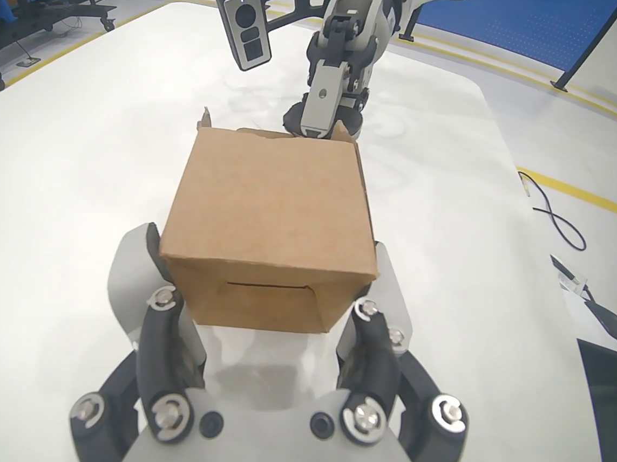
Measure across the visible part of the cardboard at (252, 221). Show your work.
Physical size ~ 8.1 cm
Edges: (169, 214), (372, 233)
Apparent size = sqrt((372 - 169)**2 + (233 - 214)**2) = 204 px
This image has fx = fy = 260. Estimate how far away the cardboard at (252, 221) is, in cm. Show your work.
Distance from the camera = focal length * physical size / apparent size = 260 * 8.1 / 204 = 10.3 cm
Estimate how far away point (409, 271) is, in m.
0.196
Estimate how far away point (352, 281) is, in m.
0.097
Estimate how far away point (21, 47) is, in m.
1.641
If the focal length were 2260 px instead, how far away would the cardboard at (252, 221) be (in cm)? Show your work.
Distance from the camera = focal length * physical size / apparent size = 2260 * 8.1 / 204 = 89.7 cm
